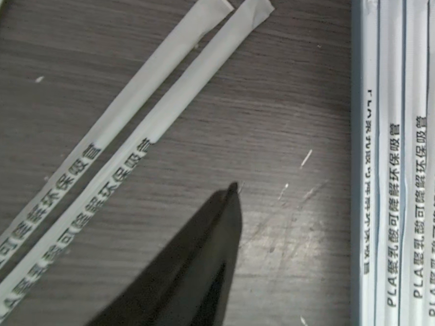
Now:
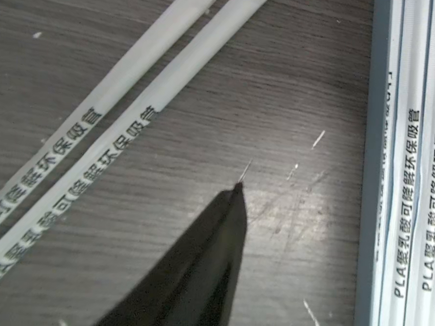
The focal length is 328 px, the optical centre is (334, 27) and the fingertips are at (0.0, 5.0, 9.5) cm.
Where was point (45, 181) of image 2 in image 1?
[49, 216]
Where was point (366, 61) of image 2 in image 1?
[347, 81]
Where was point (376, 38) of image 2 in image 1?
[355, 59]
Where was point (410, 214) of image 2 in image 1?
[398, 224]
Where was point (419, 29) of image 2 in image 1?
[394, 48]
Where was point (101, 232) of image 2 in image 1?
[103, 262]
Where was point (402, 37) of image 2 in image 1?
[379, 57]
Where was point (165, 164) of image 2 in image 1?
[162, 193]
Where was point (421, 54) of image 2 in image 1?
[398, 71]
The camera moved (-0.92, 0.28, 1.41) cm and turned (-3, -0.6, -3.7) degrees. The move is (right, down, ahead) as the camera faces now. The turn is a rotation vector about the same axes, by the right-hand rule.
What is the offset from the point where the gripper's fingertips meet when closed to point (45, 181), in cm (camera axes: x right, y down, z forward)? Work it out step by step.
Match in image 1: (49, 216)
Lens distortion: small
With the camera's turn undone = (49, 216) rotated by (3, 0.6, 3.7) degrees = (52, 174)
Parallax in x = 52 - 45 = 7 px, too small to triangulate
Depth ≈ 13.9 cm
Right of the camera ≈ -12.3 cm
Down from the camera ≈ 6.2 cm
Offset = (right, down, depth) - fingertips = (-12.3, 6.2, 13.9) - (0.0, 5.0, 9.5) = (-12.3, 1.2, 4.4) cm
Is that point where the fingertips would close? no
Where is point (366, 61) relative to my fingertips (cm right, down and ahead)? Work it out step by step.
Match in image 1: (347, 81)
Lens distortion: small
With the camera's turn undone = (347, 81) rotated by (3, 0.6, 3.7) degrees = (347, 64)
Parallax in x = 347 - 366 = -19 px
Pixels from centre = 347 - 334 = 13 px
Depth = (focal length · move right - pixels from centre · move ahead) / parallax = (328 · (-0.92) - 13 · 1.41) / (-19) = (-301.76 - 18.33) / (-19) = -320.09 / (-19) = 16.8 cm
Right of the camera ≈ 1.7 cm
Down from the camera ≈ 1.6 cm
Offset = (right, down, depth) - fingertips = (1.7, 1.6, 16.8) - (0.0, 5.0, 9.5) = (1.7, -3.4, 7.3) cm
Is that point where the fingertips would close? no
